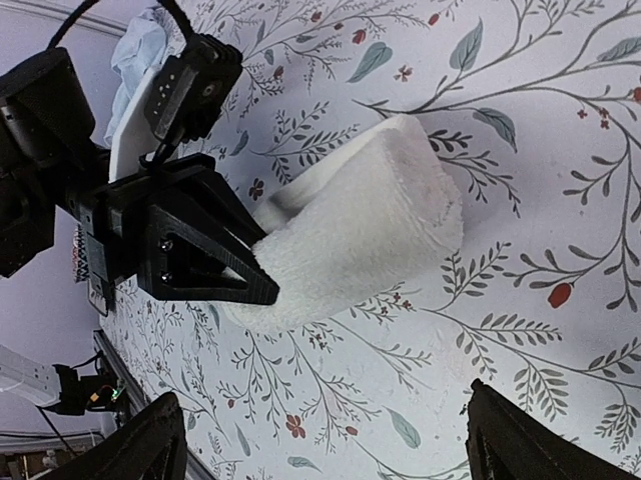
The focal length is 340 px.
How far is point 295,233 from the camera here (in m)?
0.14

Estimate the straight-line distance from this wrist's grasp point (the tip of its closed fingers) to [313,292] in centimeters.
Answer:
6.3

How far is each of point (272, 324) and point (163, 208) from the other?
0.08 m

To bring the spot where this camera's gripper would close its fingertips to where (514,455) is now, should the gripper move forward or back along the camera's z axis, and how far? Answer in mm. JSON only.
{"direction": "back", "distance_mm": 28}

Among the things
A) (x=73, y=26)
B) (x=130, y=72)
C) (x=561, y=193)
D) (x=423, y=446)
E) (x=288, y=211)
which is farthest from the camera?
(x=73, y=26)

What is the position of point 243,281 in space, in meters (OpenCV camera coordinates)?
(-0.040, 0.023, 0.172)

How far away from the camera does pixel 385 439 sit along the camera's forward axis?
0.512 ft

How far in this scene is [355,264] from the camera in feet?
0.43

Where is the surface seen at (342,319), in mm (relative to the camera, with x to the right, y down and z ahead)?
(11, 45, 183)

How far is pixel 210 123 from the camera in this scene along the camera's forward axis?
0.546 ft

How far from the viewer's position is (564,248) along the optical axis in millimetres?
110

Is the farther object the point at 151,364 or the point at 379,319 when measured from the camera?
the point at 151,364

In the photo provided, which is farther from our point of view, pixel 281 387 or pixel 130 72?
pixel 130 72

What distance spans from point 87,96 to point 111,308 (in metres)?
0.49

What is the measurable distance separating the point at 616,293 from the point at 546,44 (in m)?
0.11

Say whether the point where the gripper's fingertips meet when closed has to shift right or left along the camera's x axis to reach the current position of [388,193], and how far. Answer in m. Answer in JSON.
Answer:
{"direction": "right", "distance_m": 0.021}

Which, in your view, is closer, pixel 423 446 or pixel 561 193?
pixel 561 193

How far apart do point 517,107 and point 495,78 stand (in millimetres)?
19

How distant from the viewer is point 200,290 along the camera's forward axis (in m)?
0.17

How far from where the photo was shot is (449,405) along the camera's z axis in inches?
5.36

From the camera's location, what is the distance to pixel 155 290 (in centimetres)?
17.5

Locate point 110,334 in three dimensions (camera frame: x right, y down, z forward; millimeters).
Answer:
(-403, 186, 549)

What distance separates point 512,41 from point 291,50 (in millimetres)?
165

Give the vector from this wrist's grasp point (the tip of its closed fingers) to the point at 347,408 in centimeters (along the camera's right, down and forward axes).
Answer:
(1.3, 4.4, 8.2)

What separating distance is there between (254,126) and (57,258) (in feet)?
2.19

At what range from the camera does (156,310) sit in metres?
0.37

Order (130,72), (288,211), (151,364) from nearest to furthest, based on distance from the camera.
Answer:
1. (288,211)
2. (151,364)
3. (130,72)
